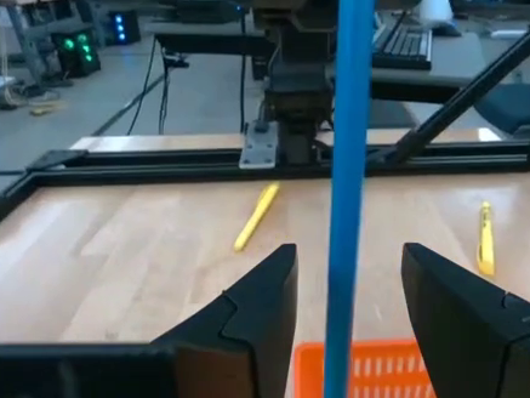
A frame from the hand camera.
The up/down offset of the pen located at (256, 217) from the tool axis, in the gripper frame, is 129 mm down.
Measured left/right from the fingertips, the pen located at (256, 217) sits 83 mm to the left.
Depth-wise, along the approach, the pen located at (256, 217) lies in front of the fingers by 332 mm.
